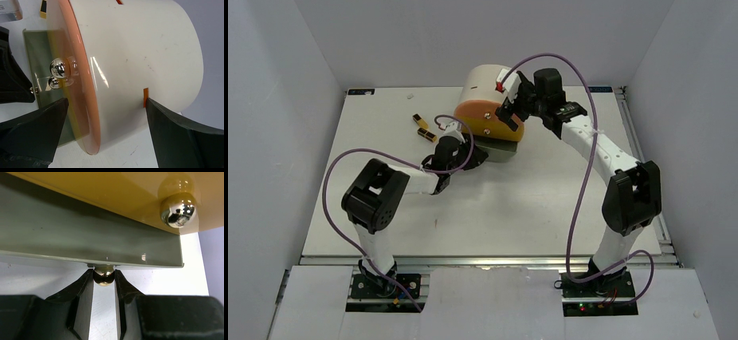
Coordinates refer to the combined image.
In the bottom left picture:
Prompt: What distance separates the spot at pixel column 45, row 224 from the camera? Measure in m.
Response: Roughly 0.100 m from the viewpoint.

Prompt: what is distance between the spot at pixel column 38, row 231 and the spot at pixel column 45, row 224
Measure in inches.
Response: It's about 0.3 in.

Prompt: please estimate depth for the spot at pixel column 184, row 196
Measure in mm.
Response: It's 83 mm away.

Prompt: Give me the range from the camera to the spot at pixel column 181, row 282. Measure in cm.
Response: 39.3 cm.

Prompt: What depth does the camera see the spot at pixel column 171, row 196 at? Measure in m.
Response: The camera is 0.086 m from the spot at pixel column 171, row 196.

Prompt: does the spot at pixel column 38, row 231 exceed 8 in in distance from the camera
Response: no

